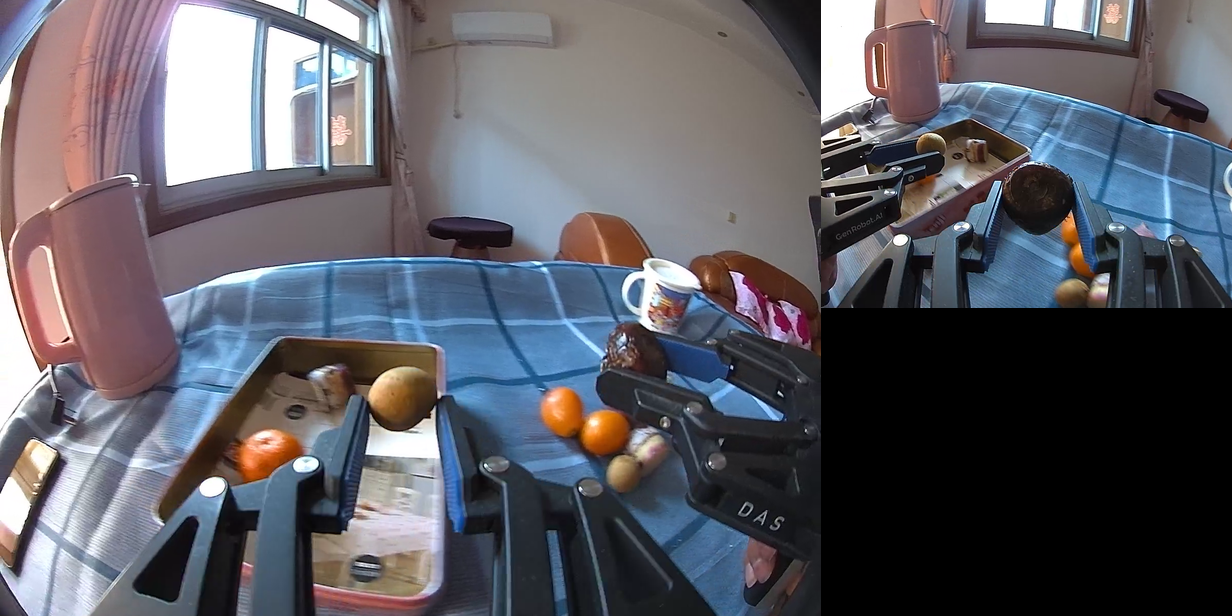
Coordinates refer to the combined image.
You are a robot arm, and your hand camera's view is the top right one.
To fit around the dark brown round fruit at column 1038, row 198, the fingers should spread 3.7 cm.
